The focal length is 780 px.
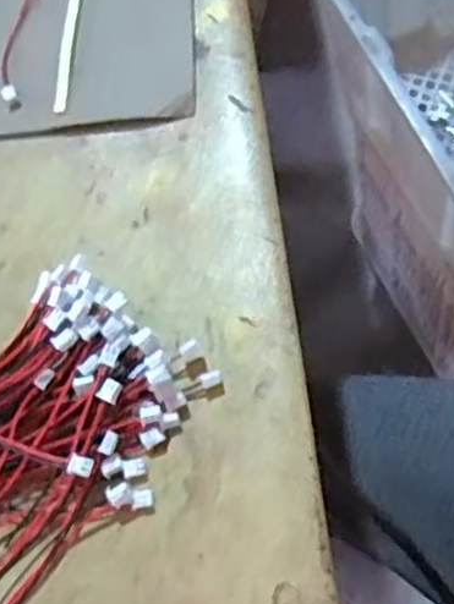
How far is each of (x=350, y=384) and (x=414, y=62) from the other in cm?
46.3

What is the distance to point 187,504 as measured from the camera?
0.307 m

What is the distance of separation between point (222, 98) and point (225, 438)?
0.547 ft

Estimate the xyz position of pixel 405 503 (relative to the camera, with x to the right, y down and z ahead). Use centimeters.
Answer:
(12.0, 13.5, 51.0)

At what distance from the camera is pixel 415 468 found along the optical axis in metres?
0.508

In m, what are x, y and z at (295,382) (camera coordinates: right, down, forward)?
(0.029, 0.033, 0.319)

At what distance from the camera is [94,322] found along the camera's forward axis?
32.2 cm

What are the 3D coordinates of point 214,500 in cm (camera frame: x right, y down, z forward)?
(-0.4, 7.8, 30.4)

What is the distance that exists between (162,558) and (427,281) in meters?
0.681

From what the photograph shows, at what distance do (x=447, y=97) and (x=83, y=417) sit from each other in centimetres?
66.4

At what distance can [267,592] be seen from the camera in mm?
287

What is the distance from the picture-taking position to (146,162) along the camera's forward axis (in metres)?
0.374

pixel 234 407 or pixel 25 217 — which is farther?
pixel 25 217

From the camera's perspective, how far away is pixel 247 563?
291mm

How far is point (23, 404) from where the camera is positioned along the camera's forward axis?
321 millimetres

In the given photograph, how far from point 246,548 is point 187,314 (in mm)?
102

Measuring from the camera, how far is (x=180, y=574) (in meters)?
0.293

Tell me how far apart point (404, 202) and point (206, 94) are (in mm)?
523

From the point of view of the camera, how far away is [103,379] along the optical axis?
31.5cm
